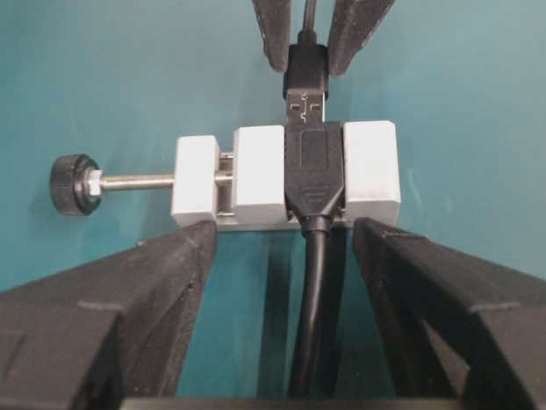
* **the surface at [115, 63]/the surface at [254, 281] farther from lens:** the surface at [115, 63]
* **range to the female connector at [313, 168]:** 0.144 m
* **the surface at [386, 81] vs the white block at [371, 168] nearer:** the white block at [371, 168]
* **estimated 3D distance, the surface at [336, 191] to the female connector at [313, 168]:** 0.009 m
